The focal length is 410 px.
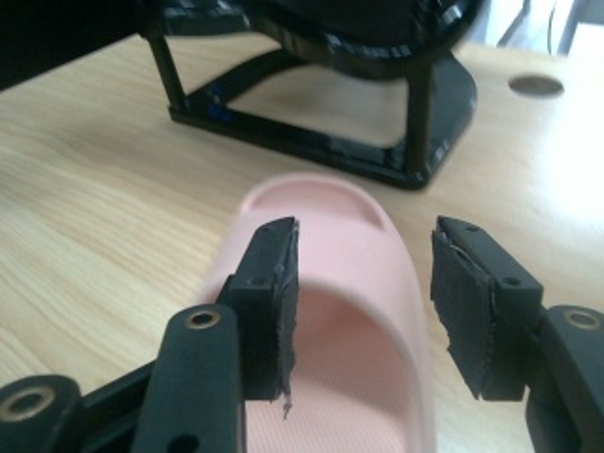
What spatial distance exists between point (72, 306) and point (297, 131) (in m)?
0.210

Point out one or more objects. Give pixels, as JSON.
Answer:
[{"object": "slipper", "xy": [348, 312]}]

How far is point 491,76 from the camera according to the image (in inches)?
15.88

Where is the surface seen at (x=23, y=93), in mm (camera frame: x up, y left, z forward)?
(159, 331, 512)

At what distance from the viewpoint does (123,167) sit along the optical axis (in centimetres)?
36.6

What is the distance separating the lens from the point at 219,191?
1.063 ft

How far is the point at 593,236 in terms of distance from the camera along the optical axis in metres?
0.243

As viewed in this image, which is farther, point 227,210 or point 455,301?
point 227,210

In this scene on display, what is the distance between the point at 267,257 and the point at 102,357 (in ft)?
0.629

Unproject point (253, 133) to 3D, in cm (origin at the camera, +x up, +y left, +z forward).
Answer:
(8.1, 4.1, 35.9)

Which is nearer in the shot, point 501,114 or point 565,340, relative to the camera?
point 565,340

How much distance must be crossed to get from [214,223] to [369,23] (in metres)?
0.167

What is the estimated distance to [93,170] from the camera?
0.367 m

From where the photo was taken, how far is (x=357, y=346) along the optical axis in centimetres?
21.4

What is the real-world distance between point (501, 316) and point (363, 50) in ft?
0.671

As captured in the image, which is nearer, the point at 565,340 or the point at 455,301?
the point at 565,340

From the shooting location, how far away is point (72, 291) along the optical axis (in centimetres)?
26.9

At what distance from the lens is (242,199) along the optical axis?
0.312 meters
